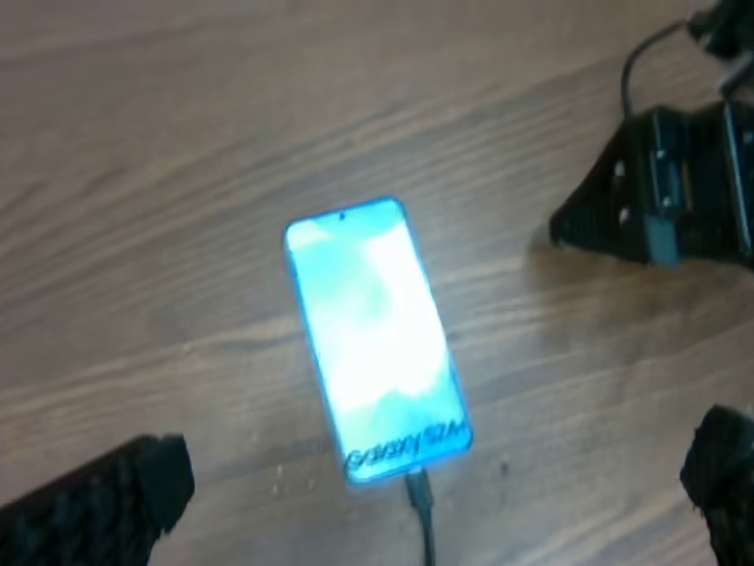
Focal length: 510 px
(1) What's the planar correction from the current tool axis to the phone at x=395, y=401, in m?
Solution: left: 0.015 m and down: 0.117 m
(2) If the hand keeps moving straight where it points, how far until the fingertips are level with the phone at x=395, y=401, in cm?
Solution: around 16.3 cm
